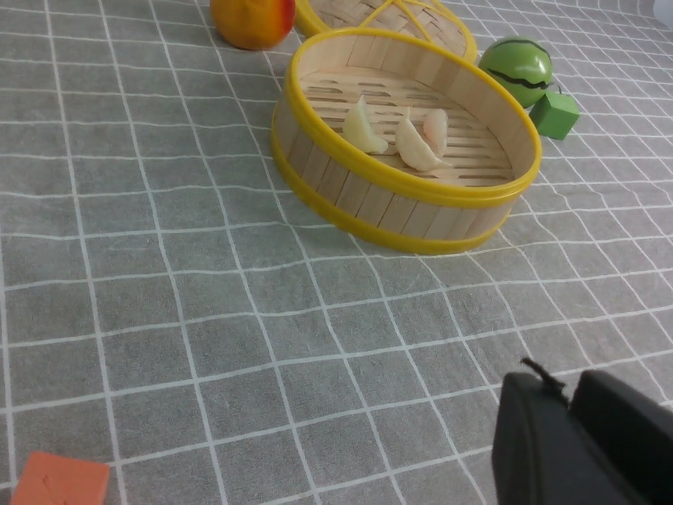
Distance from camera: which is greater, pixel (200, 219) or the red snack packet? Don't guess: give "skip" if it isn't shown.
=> skip
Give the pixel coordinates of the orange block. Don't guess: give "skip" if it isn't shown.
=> (59, 481)
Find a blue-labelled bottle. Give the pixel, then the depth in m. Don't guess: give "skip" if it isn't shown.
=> skip
